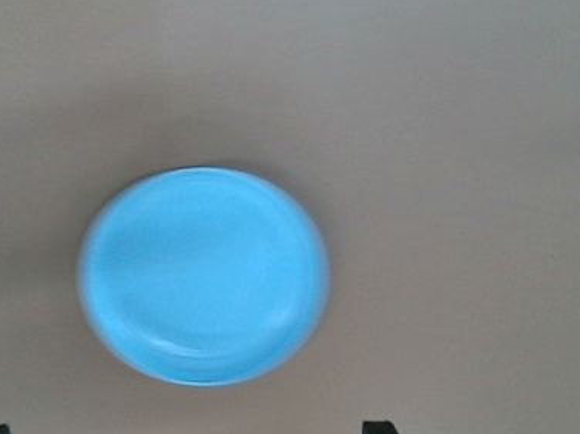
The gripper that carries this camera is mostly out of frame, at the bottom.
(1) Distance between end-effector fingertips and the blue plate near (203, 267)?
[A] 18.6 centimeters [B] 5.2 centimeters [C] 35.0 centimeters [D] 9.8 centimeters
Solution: C
